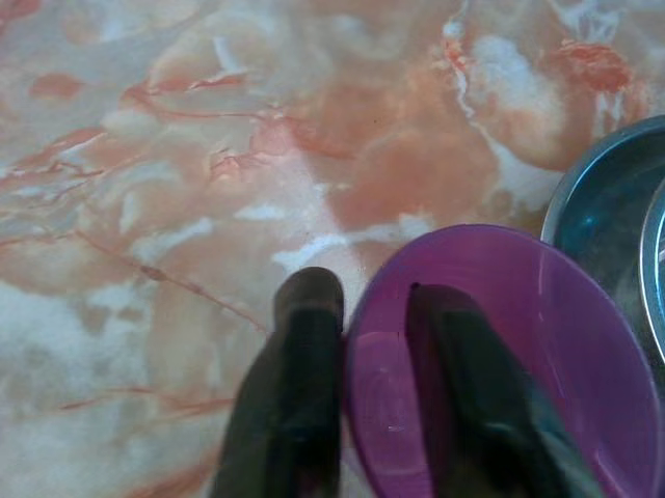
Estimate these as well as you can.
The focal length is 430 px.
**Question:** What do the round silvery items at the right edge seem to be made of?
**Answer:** Shiny metal, perhaps steel

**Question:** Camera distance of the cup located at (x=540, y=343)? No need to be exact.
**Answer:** 12 cm.

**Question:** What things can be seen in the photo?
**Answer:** There is a purple cup, some shiny metal dishes or bowls, two dark gripper fingers and a marble-patterned surface.

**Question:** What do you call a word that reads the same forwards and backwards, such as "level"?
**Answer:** A word that reads the same in both directions is called a palindrome.

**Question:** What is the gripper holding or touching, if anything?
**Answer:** Its fingers are on either side of the purple cup's rim, with one inside the cup and one outside.

